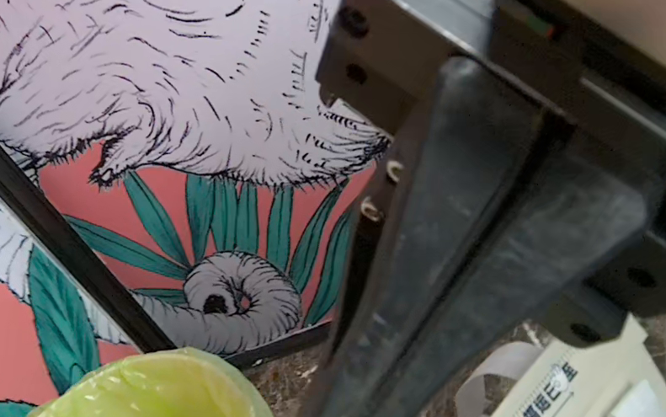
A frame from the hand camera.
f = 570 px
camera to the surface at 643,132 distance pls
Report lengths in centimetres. 11.3 cm
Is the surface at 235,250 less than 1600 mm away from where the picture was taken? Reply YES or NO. YES
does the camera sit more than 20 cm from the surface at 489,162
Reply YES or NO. NO
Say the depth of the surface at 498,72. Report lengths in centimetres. 11.2 cm
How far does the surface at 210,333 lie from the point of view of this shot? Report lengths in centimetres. 85.1 cm
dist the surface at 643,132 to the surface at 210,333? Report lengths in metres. 0.800 m
